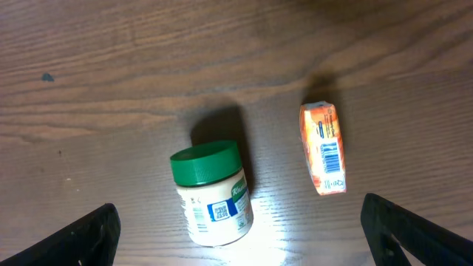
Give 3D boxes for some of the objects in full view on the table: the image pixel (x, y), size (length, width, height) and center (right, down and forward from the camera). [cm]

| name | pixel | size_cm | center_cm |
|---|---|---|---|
| white bottle with green lid | [212, 188] | [8.4, 5.9, 6.6] | [-1.8, 5.1, 23.4] |

